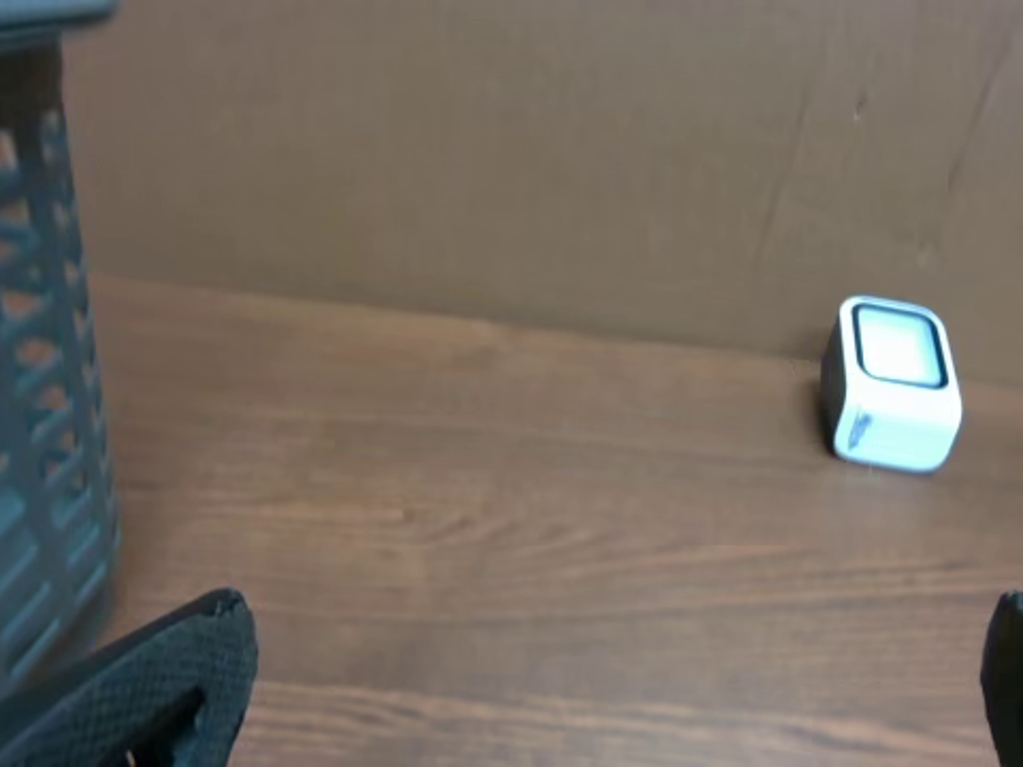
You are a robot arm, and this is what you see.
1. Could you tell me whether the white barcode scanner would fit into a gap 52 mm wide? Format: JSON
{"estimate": false}
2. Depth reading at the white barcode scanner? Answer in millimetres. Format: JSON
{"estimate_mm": 530}
